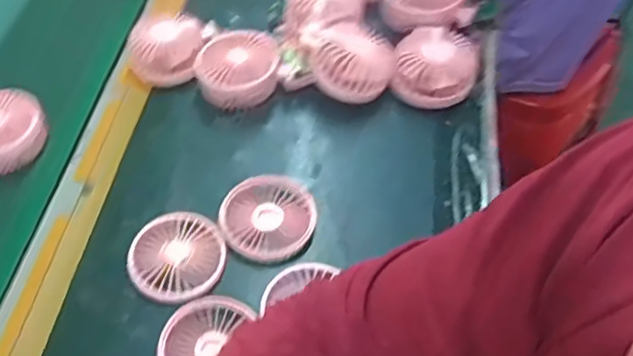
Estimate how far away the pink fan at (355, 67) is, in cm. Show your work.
Edges: (307, 62), (394, 62)
True span ≈ 9.2 cm
Span in the image = 394 − 307 = 87 px
Focal length ≈ 590 px
Distance = focal length × true span / span in the image = 590 × 9.2 / 87 = 62.4 cm
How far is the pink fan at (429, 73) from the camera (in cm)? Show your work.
Edges: (392, 69), (479, 69)
True span ≈ 9.3 cm
Span in the image = 479 − 392 = 87 px
Distance = focal length × true span / span in the image = 590 × 9.3 / 87 = 63.1 cm
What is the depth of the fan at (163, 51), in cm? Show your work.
Edges: (128, 37), (208, 37)
True span ≈ 9.0 cm
Span in the image = 208 − 128 = 80 px
Distance = focal length × true span / span in the image = 590 × 9.0 / 80 = 66.4 cm
